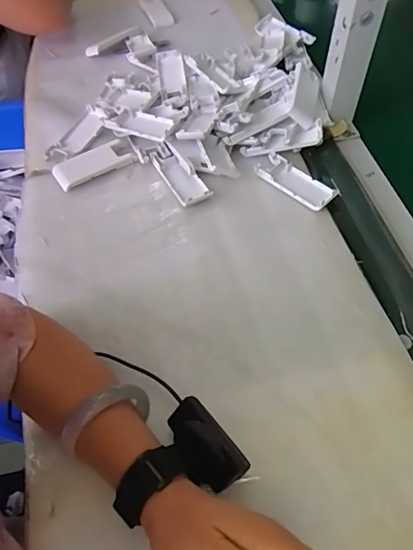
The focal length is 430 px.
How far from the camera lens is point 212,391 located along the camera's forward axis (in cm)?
38.6

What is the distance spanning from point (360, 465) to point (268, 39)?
0.65m

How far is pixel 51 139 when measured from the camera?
1.856 feet

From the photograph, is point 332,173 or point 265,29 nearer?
point 332,173

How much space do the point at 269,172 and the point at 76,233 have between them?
0.25 metres

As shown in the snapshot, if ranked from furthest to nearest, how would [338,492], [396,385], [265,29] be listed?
[265,29], [396,385], [338,492]

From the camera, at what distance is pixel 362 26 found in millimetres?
498

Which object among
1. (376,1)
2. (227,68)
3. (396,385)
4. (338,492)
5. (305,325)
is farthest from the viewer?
(227,68)

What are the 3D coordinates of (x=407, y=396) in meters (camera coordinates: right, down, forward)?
(0.179, 0.108, 0.381)

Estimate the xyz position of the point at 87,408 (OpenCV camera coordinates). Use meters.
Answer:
(-0.088, 0.099, 0.317)

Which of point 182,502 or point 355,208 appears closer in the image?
point 182,502

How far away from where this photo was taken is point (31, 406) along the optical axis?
33.9cm

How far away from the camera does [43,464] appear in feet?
1.17

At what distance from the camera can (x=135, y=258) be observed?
1.574 ft

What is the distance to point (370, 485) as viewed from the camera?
0.34m

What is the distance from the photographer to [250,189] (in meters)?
0.54

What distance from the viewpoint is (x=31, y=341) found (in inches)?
13.36

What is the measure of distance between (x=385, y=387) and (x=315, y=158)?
317 millimetres

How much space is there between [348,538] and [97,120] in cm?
53.8

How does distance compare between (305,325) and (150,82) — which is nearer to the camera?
(305,325)

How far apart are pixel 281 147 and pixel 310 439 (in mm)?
360

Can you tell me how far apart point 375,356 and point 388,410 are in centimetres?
5.2

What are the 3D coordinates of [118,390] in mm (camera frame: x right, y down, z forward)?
(-67, 88, 326)
